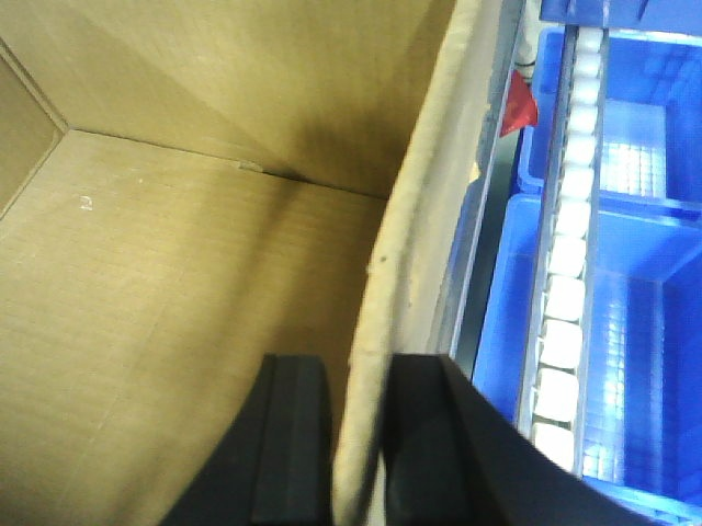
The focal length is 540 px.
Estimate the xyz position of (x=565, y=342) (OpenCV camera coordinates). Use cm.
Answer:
(15.0, 6.9, 37.9)

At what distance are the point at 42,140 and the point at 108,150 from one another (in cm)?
4.5

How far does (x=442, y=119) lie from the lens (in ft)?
0.378

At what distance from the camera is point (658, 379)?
84.8cm

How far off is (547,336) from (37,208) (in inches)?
14.16

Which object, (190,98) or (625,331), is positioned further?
(625,331)

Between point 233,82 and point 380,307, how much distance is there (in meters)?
0.228

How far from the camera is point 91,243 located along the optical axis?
0.345 meters

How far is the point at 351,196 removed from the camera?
1.123 ft

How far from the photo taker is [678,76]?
0.947 m

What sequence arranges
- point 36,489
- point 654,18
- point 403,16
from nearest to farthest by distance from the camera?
point 403,16 → point 36,489 → point 654,18

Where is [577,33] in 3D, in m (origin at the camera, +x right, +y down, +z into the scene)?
(0.229, -0.213, 0.549)

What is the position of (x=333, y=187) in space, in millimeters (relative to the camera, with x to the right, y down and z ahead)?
(-10, -36, 346)

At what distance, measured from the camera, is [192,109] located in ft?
1.085

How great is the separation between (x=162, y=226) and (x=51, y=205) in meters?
0.087

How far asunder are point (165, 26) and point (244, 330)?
16.4 cm

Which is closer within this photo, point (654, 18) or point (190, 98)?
point (190, 98)

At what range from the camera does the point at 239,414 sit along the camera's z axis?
9.1 cm

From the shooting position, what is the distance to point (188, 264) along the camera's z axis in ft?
1.067

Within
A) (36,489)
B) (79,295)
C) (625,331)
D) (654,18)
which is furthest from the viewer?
(625,331)

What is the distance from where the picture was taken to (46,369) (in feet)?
1.012

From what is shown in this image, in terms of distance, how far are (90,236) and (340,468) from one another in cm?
31.1

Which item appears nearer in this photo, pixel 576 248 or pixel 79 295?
pixel 79 295
